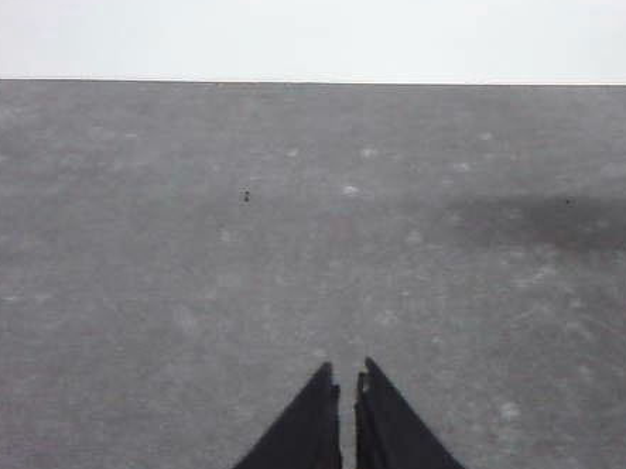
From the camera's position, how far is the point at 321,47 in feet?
2.303

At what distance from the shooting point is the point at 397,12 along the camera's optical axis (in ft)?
2.229

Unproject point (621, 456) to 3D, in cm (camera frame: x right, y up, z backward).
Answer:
(12.9, -9.3, -26.5)

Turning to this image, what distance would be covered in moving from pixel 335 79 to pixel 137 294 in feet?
1.395

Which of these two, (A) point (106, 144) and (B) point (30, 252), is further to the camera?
(A) point (106, 144)

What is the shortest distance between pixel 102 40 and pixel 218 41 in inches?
4.88

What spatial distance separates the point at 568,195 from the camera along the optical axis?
475 millimetres

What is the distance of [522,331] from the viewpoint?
1.104ft

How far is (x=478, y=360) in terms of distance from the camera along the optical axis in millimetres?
318

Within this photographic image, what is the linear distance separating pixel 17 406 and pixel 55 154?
0.298 metres

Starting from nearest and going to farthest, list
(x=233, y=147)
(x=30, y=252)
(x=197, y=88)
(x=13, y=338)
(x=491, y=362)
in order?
(x=491, y=362)
(x=13, y=338)
(x=30, y=252)
(x=233, y=147)
(x=197, y=88)

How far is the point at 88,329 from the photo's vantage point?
1.128 feet

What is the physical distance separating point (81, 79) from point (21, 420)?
1.713 ft

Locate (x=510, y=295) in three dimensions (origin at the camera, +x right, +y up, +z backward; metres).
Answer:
(0.114, -0.036, -0.365)

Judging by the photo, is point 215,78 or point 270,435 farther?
point 215,78

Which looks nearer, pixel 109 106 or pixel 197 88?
pixel 109 106

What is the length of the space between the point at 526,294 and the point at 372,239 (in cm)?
10.6

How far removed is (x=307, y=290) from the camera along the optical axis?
0.372 meters

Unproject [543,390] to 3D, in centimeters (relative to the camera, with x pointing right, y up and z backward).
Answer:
(10.9, -7.4, -29.9)

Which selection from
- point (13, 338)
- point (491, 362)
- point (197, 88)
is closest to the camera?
point (491, 362)

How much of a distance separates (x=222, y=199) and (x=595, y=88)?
1.518ft

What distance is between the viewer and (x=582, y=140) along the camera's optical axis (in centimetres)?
56.7

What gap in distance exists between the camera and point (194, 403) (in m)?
0.297
